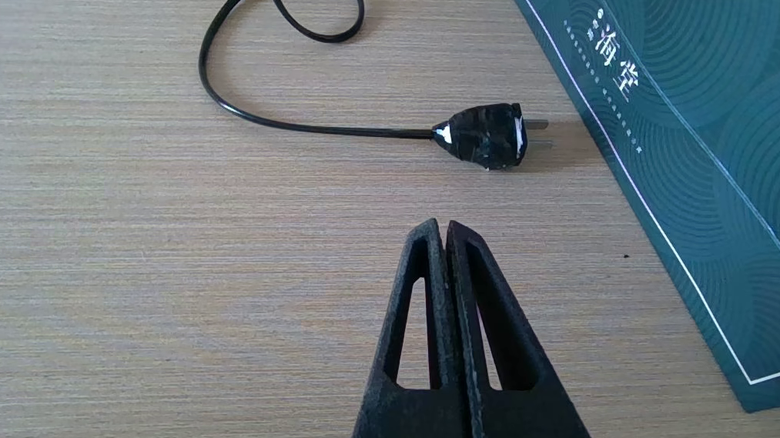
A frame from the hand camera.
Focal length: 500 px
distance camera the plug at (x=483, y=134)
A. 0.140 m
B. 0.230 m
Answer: B. 0.230 m
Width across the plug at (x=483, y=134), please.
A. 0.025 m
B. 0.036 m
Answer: B. 0.036 m
